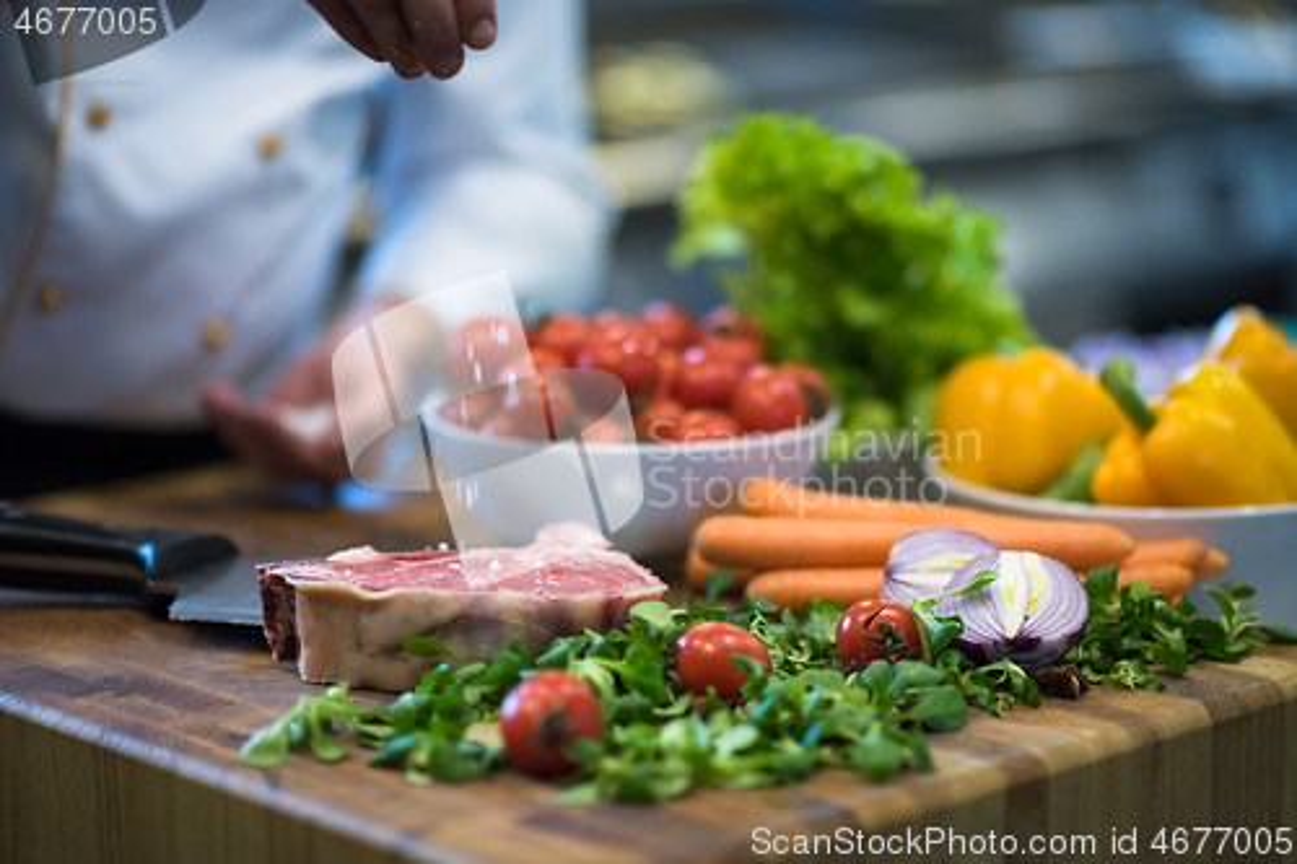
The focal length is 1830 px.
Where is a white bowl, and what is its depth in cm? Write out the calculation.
Position in the image: (613, 478)
Edges: (442, 489), (810, 473)
Apparent size = √((810 - 442)² + (489 - 473)²) = 368 px
Real size ≈ 19.2 cm
Distance = focal length × real size / apparent size = 1830 × 19.2 / 368 = 95.5 cm
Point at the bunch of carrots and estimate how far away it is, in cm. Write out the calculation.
Position in the image: (867, 533)
Edges: (696, 538), (1225, 559)
Apparent size = √((1225 - 696)² + (559 - 538)²) = 529 px
Real size ≈ 26.1 cm
Distance = focal length × real size / apparent size = 1830 × 26.1 / 529 = 90.3 cm
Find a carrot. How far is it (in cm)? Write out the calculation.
Position in the image: (885, 533)
Edges: (699, 543), (1129, 543)
Apparent size = 1129 - 699 = 430 px
Real size ≈ 21.2 cm
Distance = focal length × real size / apparent size = 1830 × 21.2 / 430 = 90.2 cm
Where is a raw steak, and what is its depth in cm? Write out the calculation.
Position in the image: (444, 605)
Edges: (268, 626), (657, 579)
Apparent size = √((657 - 268)² + (626 - 579)²) = 392 px
Real size ≈ 17.1 cm
Distance = focal length × real size / apparent size = 1830 × 17.1 / 392 = 79.8 cm
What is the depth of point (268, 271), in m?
1.227
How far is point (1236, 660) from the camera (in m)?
0.817
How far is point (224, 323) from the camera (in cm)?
120.2
